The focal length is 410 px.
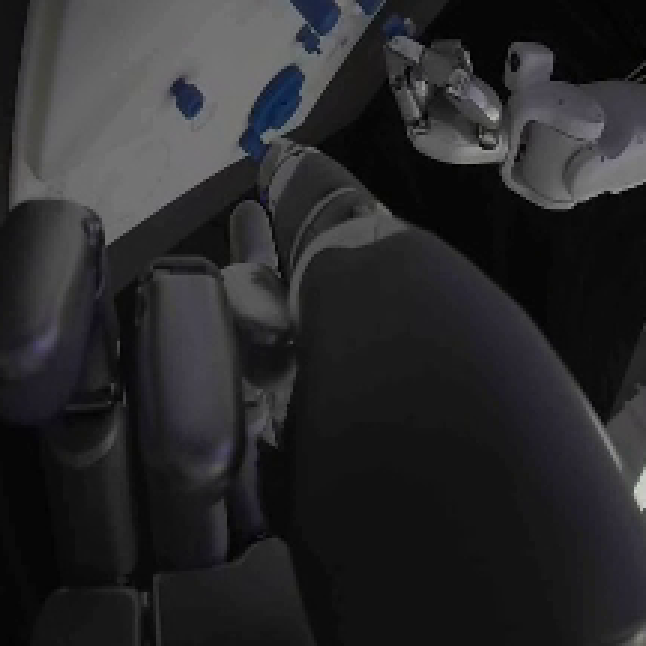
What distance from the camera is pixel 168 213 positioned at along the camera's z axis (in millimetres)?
351

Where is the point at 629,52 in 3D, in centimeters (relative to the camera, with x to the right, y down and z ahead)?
(92.8, -65.3, 88.3)

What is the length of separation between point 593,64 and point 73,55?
129.4 centimetres

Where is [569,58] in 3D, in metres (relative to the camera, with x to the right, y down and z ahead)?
(0.702, -0.604, 0.911)

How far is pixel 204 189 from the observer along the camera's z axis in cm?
38.3

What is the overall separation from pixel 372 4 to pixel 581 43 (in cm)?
100.9

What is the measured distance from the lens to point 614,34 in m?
0.878

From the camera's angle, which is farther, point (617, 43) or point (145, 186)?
point (617, 43)

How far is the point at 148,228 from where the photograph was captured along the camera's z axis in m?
0.333

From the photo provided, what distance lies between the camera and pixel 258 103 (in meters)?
0.324

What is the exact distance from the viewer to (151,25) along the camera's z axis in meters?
0.136

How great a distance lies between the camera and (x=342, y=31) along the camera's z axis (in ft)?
1.177

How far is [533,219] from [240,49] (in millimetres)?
1000

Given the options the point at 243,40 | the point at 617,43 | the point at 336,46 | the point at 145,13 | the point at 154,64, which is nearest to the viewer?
the point at 145,13

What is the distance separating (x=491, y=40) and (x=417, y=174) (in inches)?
15.06

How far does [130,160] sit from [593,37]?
127.3cm

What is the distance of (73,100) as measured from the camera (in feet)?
0.426

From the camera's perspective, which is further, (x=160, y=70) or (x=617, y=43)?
(x=617, y=43)

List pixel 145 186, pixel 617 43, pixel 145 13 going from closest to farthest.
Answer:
1. pixel 145 13
2. pixel 145 186
3. pixel 617 43

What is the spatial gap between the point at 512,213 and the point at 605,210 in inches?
12.21

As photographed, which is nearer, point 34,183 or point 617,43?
point 34,183

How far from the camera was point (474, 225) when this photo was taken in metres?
0.998

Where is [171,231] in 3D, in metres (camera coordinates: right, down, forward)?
(-0.155, -0.073, 0.392)
